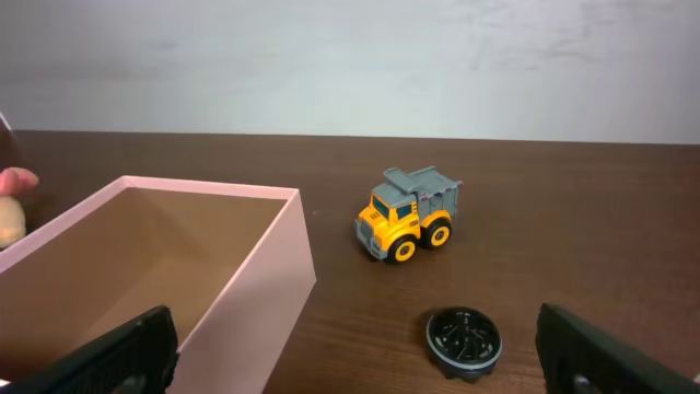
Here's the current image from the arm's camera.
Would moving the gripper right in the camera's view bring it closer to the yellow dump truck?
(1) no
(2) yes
(2)
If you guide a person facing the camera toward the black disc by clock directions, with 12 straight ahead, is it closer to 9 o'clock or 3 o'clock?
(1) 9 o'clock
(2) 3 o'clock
(1)
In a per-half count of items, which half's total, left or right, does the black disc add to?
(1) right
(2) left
(1)
